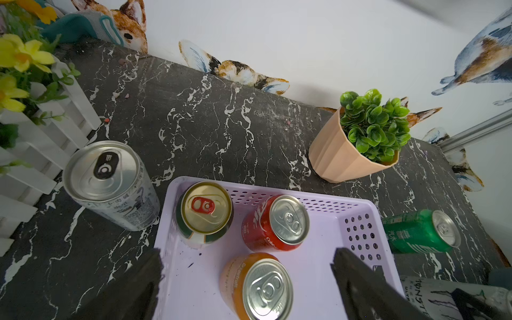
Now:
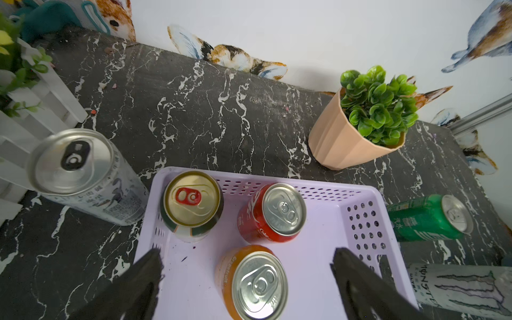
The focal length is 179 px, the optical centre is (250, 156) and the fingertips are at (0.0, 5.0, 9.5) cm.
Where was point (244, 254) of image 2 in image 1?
[253, 261]
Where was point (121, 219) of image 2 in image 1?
[134, 224]
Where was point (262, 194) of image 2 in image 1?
[269, 205]
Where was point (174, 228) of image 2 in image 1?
[189, 234]
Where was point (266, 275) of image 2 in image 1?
[273, 281]
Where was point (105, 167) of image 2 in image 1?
[132, 177]
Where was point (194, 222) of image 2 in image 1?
[208, 230]
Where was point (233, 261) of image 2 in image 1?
[242, 267]
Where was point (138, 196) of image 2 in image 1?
[152, 203]
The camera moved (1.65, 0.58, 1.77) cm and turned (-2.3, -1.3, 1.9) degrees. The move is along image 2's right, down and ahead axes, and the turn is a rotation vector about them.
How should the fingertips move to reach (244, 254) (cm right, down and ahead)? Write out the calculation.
Same point in image 1: (253, 261)
Lens distortion: small
Corrected for the turn = (253, 261) rotated by (2.3, 1.3, -1.9) degrees = (260, 251)
Parallax in x = 260 - 244 = 16 px
Pixels from centre = 260 - 250 = 10 px
Depth = (focal length * move right - pixels from centre * move ahead) / parallax = (179 * 1.65 - 10 * 1.77) / 16 = (295.35 - 17.7) / 16 = 277.65 / 16 = 17.4 cm
Right of the camera ~ -0.6 cm
Down from the camera ~ 9.0 cm
From the fingertips = (right, down, depth) - fingertips = (-0.6, 9.0, 17.4) - (0.0, 5.0, 9.5) = (-0.6, 4.0, 7.9) cm
If I closed now, would that point be between the fingertips? no
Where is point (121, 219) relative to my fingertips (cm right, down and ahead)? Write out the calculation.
Same point in image 1: (134, 224)
Lens distortion: small
Corrected for the turn = (134, 224) rotated by (2.3, 1.3, -1.9) degrees = (143, 219)
Parallax in x = 143 - 121 = 22 px
Pixels from centre = 143 - 250 = -107 px
Depth = (focal length * move right - pixels from centre * move ahead) / parallax = (179 * 1.65 - (-107) * 1.77) / 22 = (295.35 - (-189.39)) / 22 = 484.74 / 22 = 22.0 cm
Right of the camera ~ -15.9 cm
Down from the camera ~ 7.3 cm
From the fingertips = (right, down, depth) - fingertips = (-15.9, 7.3, 22.0) - (0.0, 5.0, 9.5) = (-15.9, 2.3, 12.5) cm
If I closed now, would that point be between the fingertips? no
